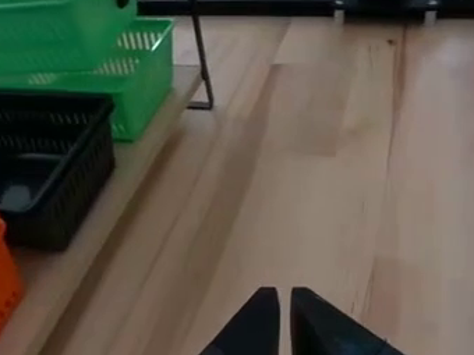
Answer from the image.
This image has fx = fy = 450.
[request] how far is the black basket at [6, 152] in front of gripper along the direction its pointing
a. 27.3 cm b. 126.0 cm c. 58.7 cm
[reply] a
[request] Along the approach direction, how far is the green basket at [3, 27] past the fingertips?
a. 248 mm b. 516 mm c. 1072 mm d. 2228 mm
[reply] a
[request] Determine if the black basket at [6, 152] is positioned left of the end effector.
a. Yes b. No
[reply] a
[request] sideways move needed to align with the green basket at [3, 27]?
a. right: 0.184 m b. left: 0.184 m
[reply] b
